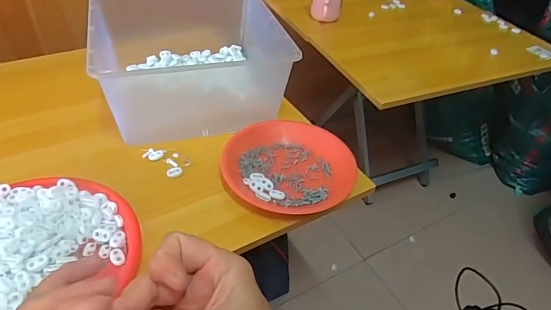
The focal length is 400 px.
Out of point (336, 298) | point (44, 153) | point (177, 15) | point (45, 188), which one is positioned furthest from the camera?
point (336, 298)

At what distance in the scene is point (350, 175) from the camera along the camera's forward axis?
23.01 inches

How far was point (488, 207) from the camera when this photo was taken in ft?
3.769

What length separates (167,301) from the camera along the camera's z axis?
0.828 ft

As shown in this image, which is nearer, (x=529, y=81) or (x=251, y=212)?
(x=251, y=212)

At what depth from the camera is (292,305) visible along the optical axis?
1.020 m

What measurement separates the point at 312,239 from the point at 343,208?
143 millimetres

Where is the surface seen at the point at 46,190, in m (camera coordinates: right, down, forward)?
(-0.286, 0.044, 0.502)

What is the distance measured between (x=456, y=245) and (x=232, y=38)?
0.820 m

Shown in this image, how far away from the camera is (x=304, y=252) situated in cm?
106.0

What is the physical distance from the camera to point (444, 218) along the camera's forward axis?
3.807ft

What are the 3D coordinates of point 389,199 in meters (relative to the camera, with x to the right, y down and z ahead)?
(0.339, 0.132, 1.190)

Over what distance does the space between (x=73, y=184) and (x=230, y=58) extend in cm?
39.4

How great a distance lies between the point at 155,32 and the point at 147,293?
24.41 inches

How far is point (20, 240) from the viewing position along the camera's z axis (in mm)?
445

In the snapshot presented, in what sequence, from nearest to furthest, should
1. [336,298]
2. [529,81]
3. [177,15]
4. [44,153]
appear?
[44,153] < [177,15] < [336,298] < [529,81]

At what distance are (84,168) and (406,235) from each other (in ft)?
2.865

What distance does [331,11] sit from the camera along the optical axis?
3.068ft

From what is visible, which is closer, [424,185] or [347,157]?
[347,157]

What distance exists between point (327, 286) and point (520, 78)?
0.803 metres

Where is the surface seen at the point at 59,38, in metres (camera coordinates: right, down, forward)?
(-0.511, -0.275, 0.944)

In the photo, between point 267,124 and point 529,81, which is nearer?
point 267,124

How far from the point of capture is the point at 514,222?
1.130 m
